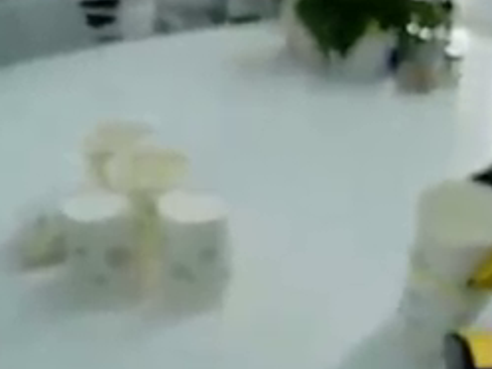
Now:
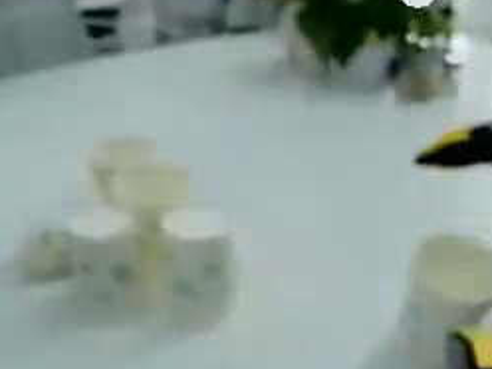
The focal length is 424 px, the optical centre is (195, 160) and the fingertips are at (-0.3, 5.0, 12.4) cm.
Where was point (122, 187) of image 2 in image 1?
[117, 170]
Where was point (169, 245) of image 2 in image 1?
[165, 228]
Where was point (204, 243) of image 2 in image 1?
[201, 228]
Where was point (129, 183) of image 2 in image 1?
[125, 166]
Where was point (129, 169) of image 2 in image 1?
[126, 152]
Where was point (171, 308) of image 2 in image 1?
[167, 291]
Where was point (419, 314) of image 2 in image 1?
[418, 300]
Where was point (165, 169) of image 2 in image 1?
[162, 152]
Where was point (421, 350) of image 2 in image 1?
[420, 336]
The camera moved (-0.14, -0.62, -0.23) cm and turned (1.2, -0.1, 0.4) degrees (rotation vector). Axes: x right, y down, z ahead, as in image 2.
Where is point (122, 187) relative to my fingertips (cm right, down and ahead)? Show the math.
Match in image 1: (117, 170)
Lens distortion: small
With the camera's turn undone = (117, 170) rotated by (-1.2, 0.1, -0.4) degrees = (118, 179)
Disparity in y = 179 - 187 = -8 px, too small to triangulate
Depth: about 35.3 cm
Right of the camera = (x - centre x) * depth / focal length = (122 - 195) * 35.3 / 424 = -6.1 cm
Down from the camera = (y - centre y) * depth / focal length = (187 - 160) * 35.3 / 424 = 2.2 cm
From the fingertips = (right, down, depth) - fingertips = (-6.1, 2.2, 35.3) - (-0.3, 5.0, 12.4) = (-5.8, -2.8, 22.9) cm
Between the fingers? no
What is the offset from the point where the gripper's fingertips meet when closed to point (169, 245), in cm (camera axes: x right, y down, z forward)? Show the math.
Match in image 1: (165, 228)
Lens distortion: small
With the camera's turn undone = (165, 228) rotated by (-1.2, 0.1, -0.4) degrees = (166, 237)
Disparity in y = 237 - 245 = -8 px, too small to triangulate
Depth: about 29.5 cm
Right of the camera = (x - centre x) * depth / focal length = (169 - 195) * 29.5 / 424 = -1.8 cm
Down from the camera = (y - centre y) * depth / focal length = (245 - 160) * 29.5 / 424 = 5.9 cm
From the fingertips = (right, down, depth) - fingertips = (-1.8, 5.9, 29.5) - (-0.3, 5.0, 12.4) = (-1.5, 0.9, 17.1) cm
Between the fingers? no
